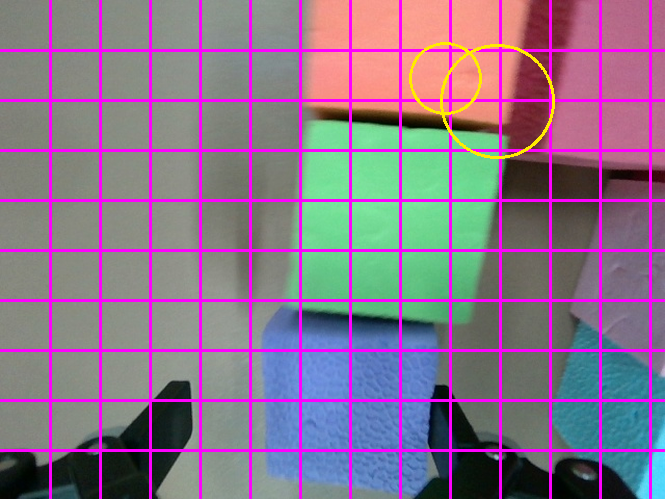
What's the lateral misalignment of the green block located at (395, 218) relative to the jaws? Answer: right by 2.8 cm
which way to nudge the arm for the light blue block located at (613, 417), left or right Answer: right
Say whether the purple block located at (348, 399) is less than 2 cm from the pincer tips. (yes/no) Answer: no
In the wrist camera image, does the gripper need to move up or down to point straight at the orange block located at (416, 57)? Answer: up
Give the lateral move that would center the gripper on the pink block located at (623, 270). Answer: right by 12.4 cm
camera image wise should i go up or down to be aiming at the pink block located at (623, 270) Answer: up
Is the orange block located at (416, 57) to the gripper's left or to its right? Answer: right
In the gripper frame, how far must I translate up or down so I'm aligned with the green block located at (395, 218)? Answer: up by 7.6 cm
